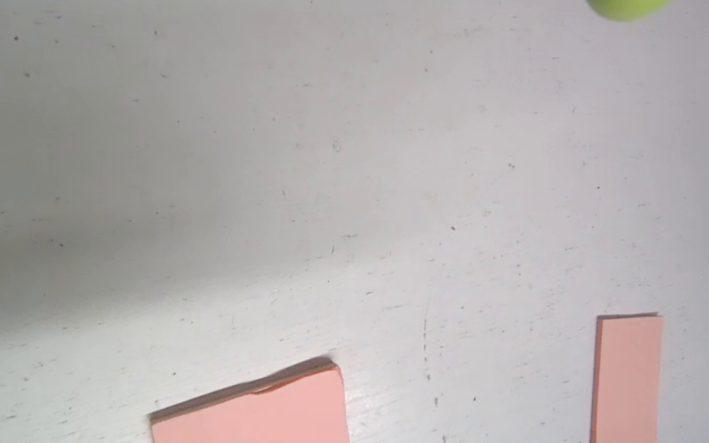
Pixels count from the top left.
The camera sees the spot at pixel (440,280) at a depth of 25 cm.
The spot at pixel (189,67) sits 19 cm from the camera.
The depth of the spot at pixel (259,243) is 20 cm.
The distance between the lens and the spot at pixel (53,49) is 17 cm.
The depth at the spot at pixel (233,3) is 20 cm.
The depth of the spot at pixel (568,79) is 29 cm.
The distance from the spot at pixel (189,67) to the spot at pixel (233,3) is 3 cm.
Measured in 3D, the distance from the spot at pixel (673,268) to the spot at pixel (53,49) is 33 cm.
